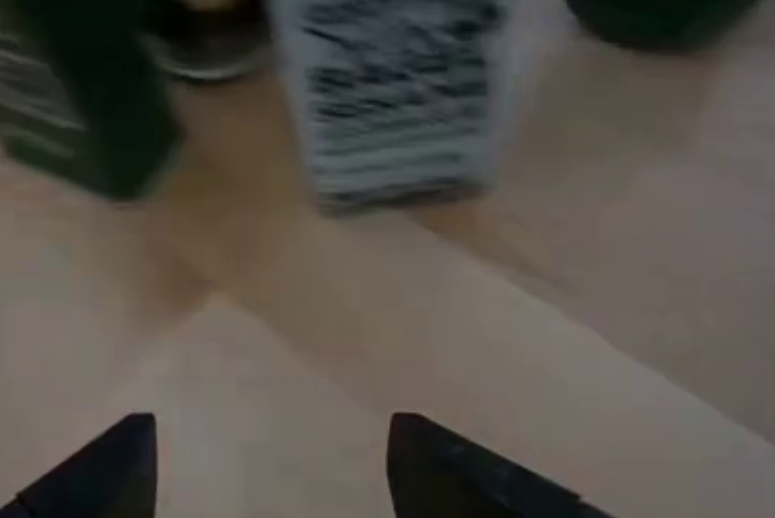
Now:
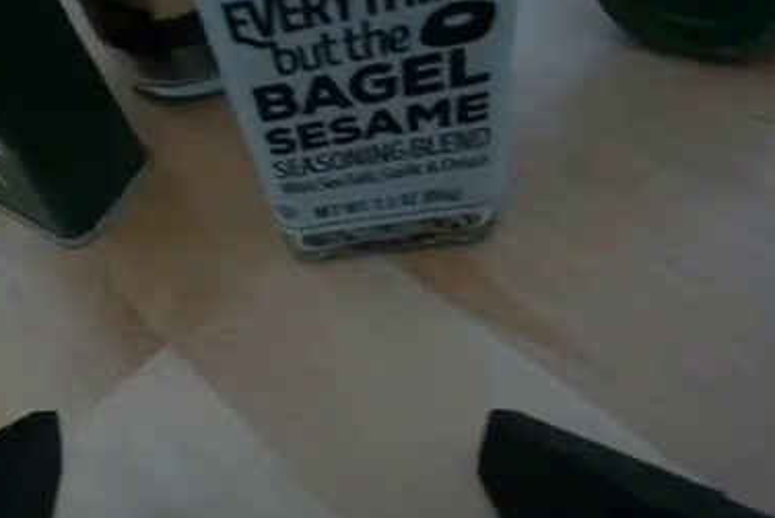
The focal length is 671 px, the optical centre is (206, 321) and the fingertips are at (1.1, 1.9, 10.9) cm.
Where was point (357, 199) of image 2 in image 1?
[381, 161]
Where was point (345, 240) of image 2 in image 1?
[367, 196]
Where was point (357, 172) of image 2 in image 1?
[384, 138]
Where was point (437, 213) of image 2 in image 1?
[444, 173]
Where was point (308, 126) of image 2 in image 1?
[347, 100]
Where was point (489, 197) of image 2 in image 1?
[485, 159]
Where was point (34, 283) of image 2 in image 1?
[88, 241]
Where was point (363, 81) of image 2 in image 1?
[396, 64]
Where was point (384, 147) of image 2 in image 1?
[408, 118]
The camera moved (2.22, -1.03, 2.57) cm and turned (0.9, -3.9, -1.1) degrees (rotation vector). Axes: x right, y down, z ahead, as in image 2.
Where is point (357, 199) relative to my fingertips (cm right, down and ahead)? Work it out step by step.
In image 1: (381, 161)
Lens distortion: small
Without the rotation = (381, 161) rotated by (-0.9, 3.9, 1.1) degrees = (433, 173)
Disparity in x = 433 - 357 = 76 px
Pixels from centre = 433 - 206 = 227 px
Depth = (focal length · move right - pixels from centre · move ahead) / disparity = (671 · 2.22 - 227 · 2.57) / 76 = (1489.62 - 583.39) / 76 = 906.23 / 76 = 11.9 cm
Right of the camera = (x - centre x) · depth / focal length = (357 - 206) · 11.9 / 671 = 2.7 cm
Down from the camera = (y - centre y) · depth / focal length = (199 - 321) · 11.9 / 671 = -2.2 cm
From the fingertips = (right, down, depth) - fingertips = (2.7, -2.2, 11.9) - (1.1, 1.9, 10.9) = (1.6, -4.1, 1.0) cm
Between the fingers? no
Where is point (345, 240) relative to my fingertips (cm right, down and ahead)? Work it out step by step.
In image 1: (367, 196)
Lens distortion: small
Without the rotation = (367, 196) rotated by (-0.9, 3.9, 1.1) degrees = (418, 208)
Disparity in x = 418 - 345 = 73 px
Pixels from centre = 418 - 206 = 212 px
Depth = (focal length · move right - pixels from centre · move ahead) / disparity = (671 · 2.22 - 212 · 2.57) / 73 = (1489.62 - 544.84) / 73 = 944.78 / 73 = 12.9 cm
Right of the camera = (x - centre x) · depth / focal length = (345 - 206) · 12.9 / 671 = 2.7 cm
Down from the camera = (y - centre y) · depth / focal length = (240 - 321) · 12.9 / 671 = -1.6 cm
From the fingertips = (right, down, depth) - fingertips = (2.7, -1.6, 12.9) - (1.1, 1.9, 10.9) = (1.6, -3.5, 2.0) cm
Between the fingers? no
